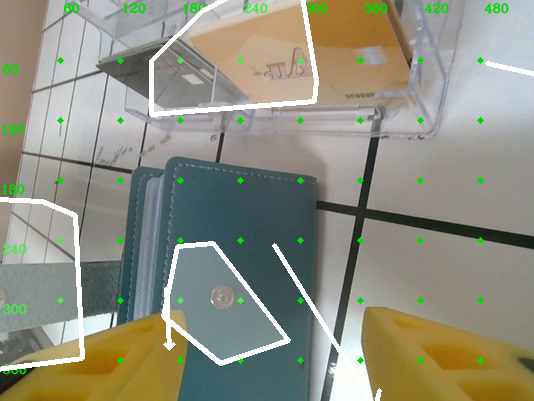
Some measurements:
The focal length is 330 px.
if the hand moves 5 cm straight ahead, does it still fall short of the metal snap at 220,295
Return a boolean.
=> False
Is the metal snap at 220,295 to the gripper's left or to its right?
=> Left
